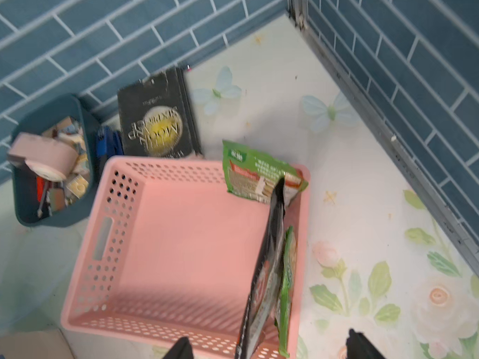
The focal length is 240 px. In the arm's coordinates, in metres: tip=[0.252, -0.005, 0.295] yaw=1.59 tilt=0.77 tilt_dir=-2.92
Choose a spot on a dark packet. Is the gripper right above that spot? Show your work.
Dark packet: at (248, 337)
Where the gripper would land: (298, 305)
Gap right in the image ≈ -0.030 m
Gap up in the image ≈ -0.013 m
Image right, in the arm's axes = (cos(yaw), sin(yaw)) = (cos(1.59), sin(1.59)) = (-0.019, 1.000)
Image up, in the arm's axes = (-sin(yaw), cos(yaw)) = (-1.000, -0.019)
Move = gap right · image right + gap up · image up = -0.030 · (-0.019, 1.000) + (-0.013) · (-1.000, -0.019) = (0.014, -0.030) m
Target = tip + move = (0.252, -0.005) + (0.014, -0.030) = (0.266, -0.035) m
Distance to move = √(0.014² + (-0.030)²) = 0.033 m
Lined up (within 0.02 m)? 0.033 ≥ 0.02, so no
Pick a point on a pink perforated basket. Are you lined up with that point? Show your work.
Pink perforated basket: at (161, 275)
Where the gripper would land: (298, 305)
Gap right in the image ≈ -0.244 m
Gap up in the image ≈ 0.036 m
Image right, in the arm's axes = (cos(yaw), sin(yaw)) = (cos(1.59), sin(1.59)) = (-0.019, 1.000)
Image up, in the arm's axes = (-sin(yaw), cos(yaw)) = (-1.000, -0.019)
Move = gap right · image right + gap up · image up = -0.244 · (-0.019, 1.000) + 0.036 · (-1.000, -0.019) = (-0.031, -0.245) m
Target = tip + move = (0.252, -0.005) + (-0.031, -0.245) = (0.221, -0.250) m
Distance to move = √((-0.031)² + (-0.245)²) = 0.247 m
Lined up (within 0.02 m)? 0.247 ≥ 0.02, so no
